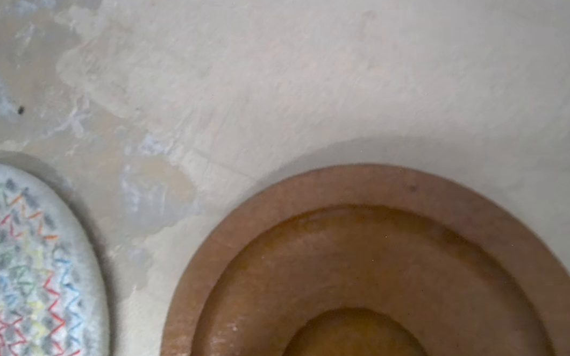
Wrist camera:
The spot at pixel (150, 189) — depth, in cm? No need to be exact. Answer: 12 centimeters
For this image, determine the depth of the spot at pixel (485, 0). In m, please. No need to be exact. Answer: 0.10 meters
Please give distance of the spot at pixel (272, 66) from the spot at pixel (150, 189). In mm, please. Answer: 53 millimeters
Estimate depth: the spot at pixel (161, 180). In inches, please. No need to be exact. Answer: 5 inches
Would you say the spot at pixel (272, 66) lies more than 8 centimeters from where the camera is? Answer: yes
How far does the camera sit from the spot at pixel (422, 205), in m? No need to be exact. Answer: 0.09 meters
